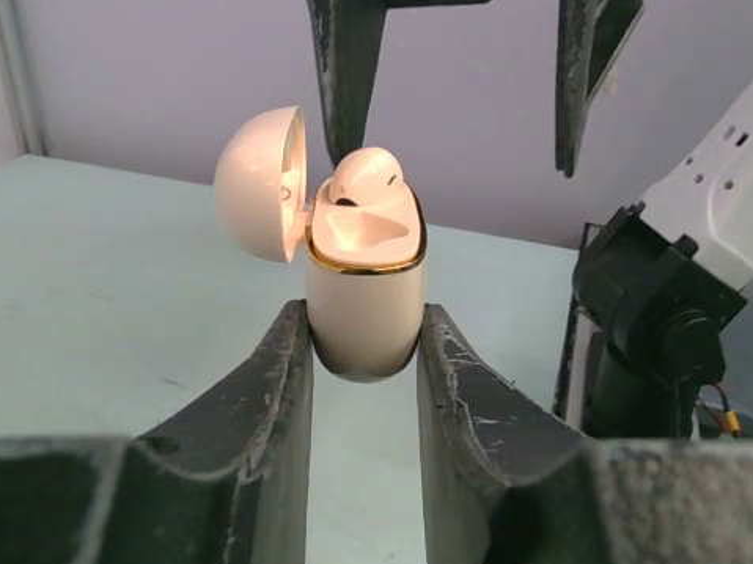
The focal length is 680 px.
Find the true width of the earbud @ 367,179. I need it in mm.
13 mm
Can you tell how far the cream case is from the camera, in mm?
126 mm
